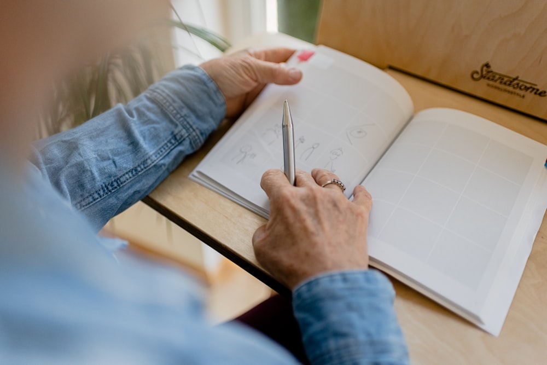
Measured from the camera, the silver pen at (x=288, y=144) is 45 centimetres away.
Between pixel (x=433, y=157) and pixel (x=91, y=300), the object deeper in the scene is pixel (x=433, y=157).
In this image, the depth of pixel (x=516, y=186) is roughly 46 centimetres.
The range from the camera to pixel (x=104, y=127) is 48 centimetres.
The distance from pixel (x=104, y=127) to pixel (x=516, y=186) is 38 centimetres.
